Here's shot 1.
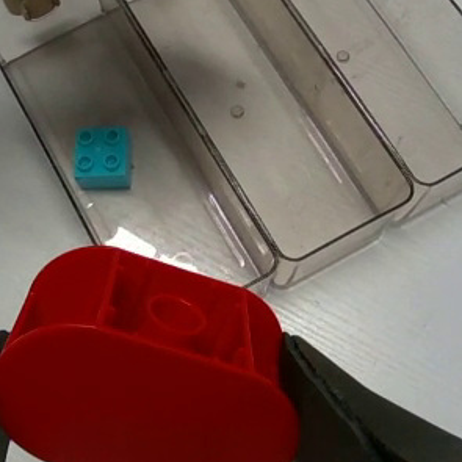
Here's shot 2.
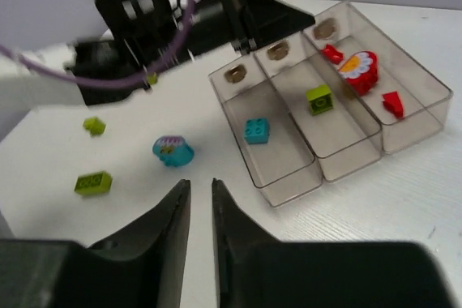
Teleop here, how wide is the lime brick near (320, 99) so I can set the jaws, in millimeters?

33 millimetres

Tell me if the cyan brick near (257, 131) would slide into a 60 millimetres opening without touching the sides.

Yes

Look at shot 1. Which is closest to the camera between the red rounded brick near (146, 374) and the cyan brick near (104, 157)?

The red rounded brick

